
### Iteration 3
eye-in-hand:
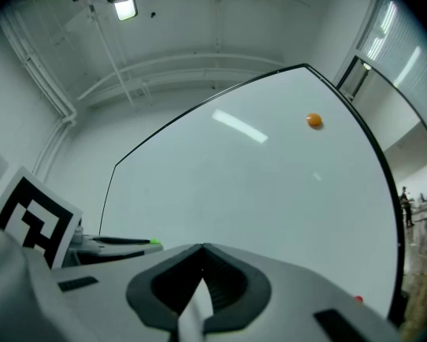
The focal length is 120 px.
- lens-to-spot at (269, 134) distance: 22.7 centimetres

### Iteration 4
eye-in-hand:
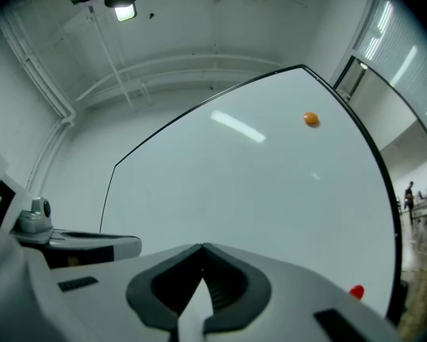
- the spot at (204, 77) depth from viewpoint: 164.2 centimetres
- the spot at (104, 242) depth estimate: 7.3 centimetres
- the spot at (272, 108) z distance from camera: 26.1 centimetres
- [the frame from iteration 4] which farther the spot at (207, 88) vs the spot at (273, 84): the spot at (207, 88)
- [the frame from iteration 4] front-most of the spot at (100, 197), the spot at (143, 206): the spot at (143, 206)
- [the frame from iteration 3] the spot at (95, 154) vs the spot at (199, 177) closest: the spot at (199, 177)
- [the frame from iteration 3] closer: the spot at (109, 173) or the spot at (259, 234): the spot at (259, 234)
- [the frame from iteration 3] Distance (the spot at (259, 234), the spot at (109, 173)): 165.5 centimetres
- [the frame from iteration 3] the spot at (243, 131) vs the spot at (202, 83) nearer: the spot at (243, 131)
